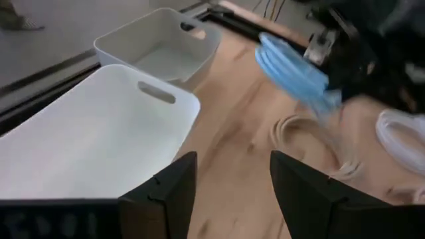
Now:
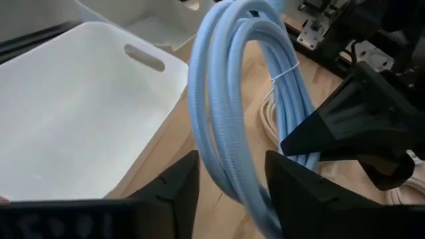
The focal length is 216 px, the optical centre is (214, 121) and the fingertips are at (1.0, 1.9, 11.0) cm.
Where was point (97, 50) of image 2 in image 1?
[114, 89]
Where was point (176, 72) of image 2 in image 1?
[186, 102]
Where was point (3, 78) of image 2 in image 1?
[35, 126]
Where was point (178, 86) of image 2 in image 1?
[188, 116]
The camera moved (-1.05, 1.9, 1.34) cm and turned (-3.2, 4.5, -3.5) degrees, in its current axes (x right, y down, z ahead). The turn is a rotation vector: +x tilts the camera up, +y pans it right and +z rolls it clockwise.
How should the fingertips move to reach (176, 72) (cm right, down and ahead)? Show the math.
Same point in image 1: (186, 102)
Lens distortion: small, but the shift is too small to rely on once the turn is undone
Depth: about 26.1 cm
Right of the camera = (x - centre x) * depth / focal length = (176 - 214) * 26.1 / 216 = -4.6 cm
Down from the camera = (y - centre y) * depth / focal length = (72 - 121) * 26.1 / 216 = -5.9 cm
Offset = (right, down, depth) - fingertips = (-4.6, -5.9, 26.1) - (1.0, 1.9, 11.0) = (-5.6, -7.8, 15.1) cm
Between the fingers? no
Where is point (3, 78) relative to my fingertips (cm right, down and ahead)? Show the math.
Same point in image 1: (35, 126)
Lens distortion: small
Without the rotation = (35, 126) rotated by (3.2, -4.5, 3.5) degrees = (4, 102)
Parallax in y = 102 - 78 = 24 px
Pixels from centre = 102 - 121 = -19 px
Depth = (focal length * move down - pixels from centre * move ahead) / parallax = (216 * 1.9 - (-19) * 1.34) / 24 = (410.4 - (-25.46)) / 24 = 435.86 / 24 = 18.2 cm
Right of the camera: about -18.0 cm
Down from the camera: about -3.7 cm
Offset = (right, down, depth) - fingertips = (-18.0, -3.7, 18.2) - (1.0, 1.9, 11.0) = (-19.0, -5.6, 7.2) cm
Between the fingers? no
